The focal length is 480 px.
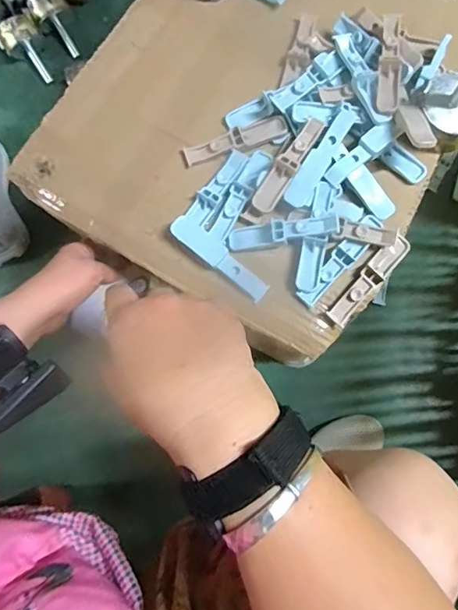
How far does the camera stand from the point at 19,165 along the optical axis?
478 millimetres

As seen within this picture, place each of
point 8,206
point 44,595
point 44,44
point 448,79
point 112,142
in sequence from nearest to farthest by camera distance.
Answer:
point 44,595, point 448,79, point 112,142, point 8,206, point 44,44

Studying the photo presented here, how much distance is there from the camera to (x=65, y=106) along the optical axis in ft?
1.577

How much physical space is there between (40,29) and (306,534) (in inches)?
36.93

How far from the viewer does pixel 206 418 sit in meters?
0.225

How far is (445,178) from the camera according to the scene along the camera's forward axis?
2.462 ft

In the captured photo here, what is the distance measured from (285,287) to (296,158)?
0.381 ft

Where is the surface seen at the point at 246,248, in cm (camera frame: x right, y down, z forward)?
(1.8, -5.3, 42.8)

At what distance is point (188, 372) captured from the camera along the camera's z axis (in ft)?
0.789

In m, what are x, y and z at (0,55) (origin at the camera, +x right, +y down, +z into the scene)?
(-0.408, -0.459, 0.901)

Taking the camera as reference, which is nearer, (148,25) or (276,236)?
(276,236)

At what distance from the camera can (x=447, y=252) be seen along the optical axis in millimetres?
732

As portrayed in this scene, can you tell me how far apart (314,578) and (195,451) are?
7.6cm

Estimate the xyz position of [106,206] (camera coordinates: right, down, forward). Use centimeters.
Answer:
(-11.1, -9.6, 46.3)

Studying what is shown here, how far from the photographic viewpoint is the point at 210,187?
438mm

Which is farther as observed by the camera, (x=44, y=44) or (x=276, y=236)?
(x=44, y=44)

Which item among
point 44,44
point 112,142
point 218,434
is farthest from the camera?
point 44,44

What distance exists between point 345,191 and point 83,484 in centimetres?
59.4

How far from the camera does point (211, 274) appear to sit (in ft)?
1.418

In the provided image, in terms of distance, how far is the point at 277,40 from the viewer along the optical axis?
0.471 metres

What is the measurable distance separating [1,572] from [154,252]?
25.9 centimetres

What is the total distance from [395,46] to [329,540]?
41.1 centimetres
